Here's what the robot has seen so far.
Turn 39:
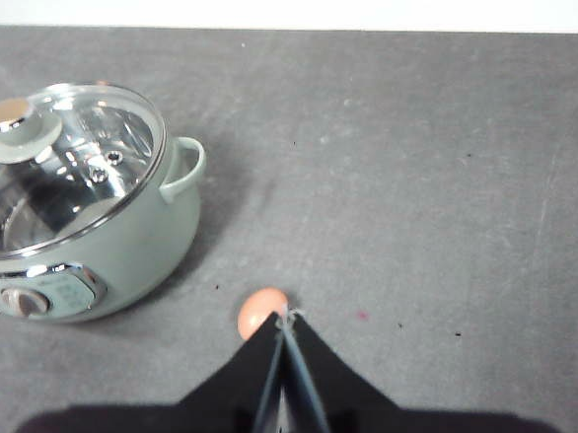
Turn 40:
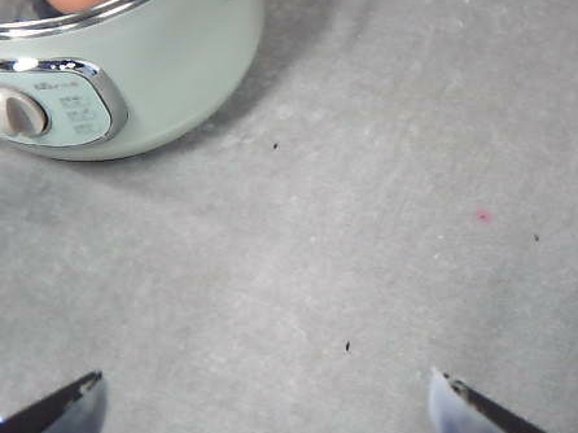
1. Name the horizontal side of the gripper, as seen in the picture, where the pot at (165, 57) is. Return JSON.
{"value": "left"}
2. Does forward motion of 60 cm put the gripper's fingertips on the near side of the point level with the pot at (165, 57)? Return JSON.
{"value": false}
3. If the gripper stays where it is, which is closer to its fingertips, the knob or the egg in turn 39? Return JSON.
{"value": "egg"}
